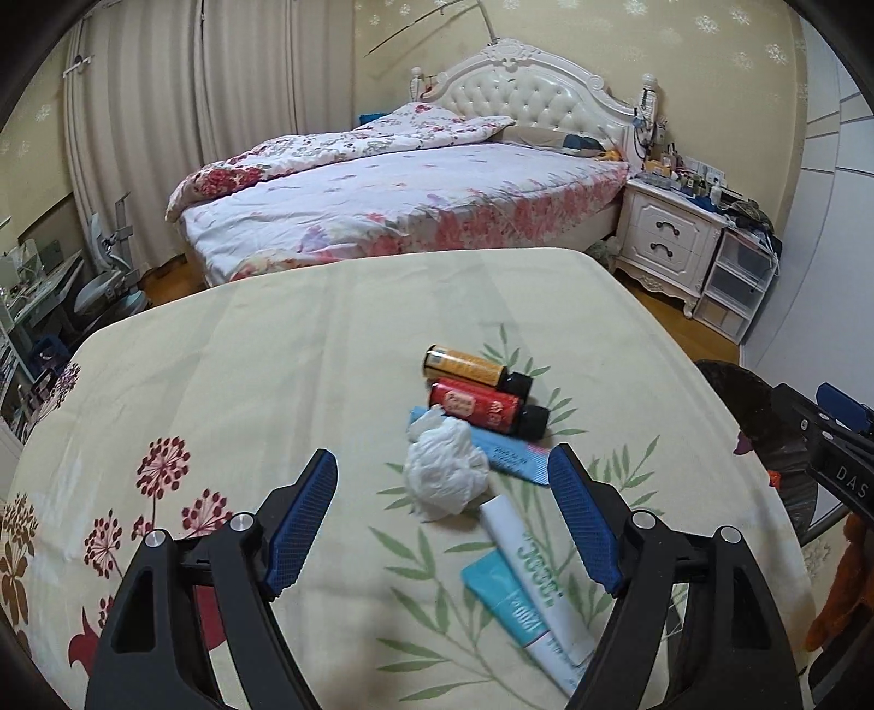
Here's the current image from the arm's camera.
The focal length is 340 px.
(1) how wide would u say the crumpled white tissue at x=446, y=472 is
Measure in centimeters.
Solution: I'd say 3.9 centimeters.
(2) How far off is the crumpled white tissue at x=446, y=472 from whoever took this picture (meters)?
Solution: Roughly 0.147 meters from the viewpoint.
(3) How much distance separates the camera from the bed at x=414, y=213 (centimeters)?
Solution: About 56.0 centimeters.
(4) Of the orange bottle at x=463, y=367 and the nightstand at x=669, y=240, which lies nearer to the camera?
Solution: The closer one is the orange bottle.
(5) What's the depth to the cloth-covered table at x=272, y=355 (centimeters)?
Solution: Depth: 24.9 centimeters.
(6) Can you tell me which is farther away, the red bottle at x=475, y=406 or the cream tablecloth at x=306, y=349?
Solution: The cream tablecloth sits farther back.
